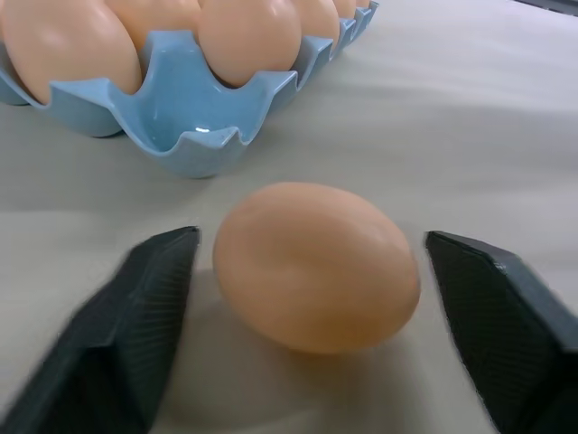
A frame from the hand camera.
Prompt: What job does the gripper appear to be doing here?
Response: It seems to be picking up or setting down an egg, perhaps to fill the tray.

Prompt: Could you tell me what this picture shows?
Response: A brown egg lies on a pale surface between two dark gripper fingers, with a light blue tray holding more brown eggs behind it.

Prompt: Distance of the loose egg at (316,265) from the lens? Give it in cm. Number only.
Response: 8.0

Prompt: In this photo, does the spot at pixel (264,332) lie less than 4 centimetres from the point the shot was taken from?
Response: no

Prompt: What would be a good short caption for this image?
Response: Gripper poised around a brown egg

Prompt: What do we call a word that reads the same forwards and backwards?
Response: It is called a palindrome.

Prompt: Work out how far the spot at pixel (264,269) is from the camera's viewpoint. Give it in cm. Number only.
Response: 8.2

